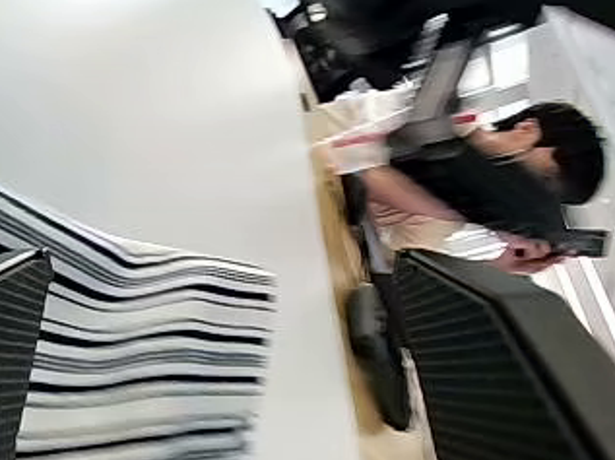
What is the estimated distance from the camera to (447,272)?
0.281 ft

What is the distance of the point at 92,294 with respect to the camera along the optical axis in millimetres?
225

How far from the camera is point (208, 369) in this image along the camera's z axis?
285 millimetres

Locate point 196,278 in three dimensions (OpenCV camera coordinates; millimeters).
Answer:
(-58, 25, 302)

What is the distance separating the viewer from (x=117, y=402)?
0.219 metres

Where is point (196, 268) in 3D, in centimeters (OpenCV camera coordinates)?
(-5.9, 2.1, 30.6)

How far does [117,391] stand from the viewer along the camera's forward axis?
0.725 ft

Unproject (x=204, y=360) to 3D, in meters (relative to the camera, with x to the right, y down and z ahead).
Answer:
(-0.051, 0.064, 0.284)

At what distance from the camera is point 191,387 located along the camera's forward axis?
0.268 metres

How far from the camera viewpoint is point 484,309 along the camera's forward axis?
2.90 inches

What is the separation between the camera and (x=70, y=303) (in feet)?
0.698

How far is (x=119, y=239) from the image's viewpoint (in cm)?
25.4
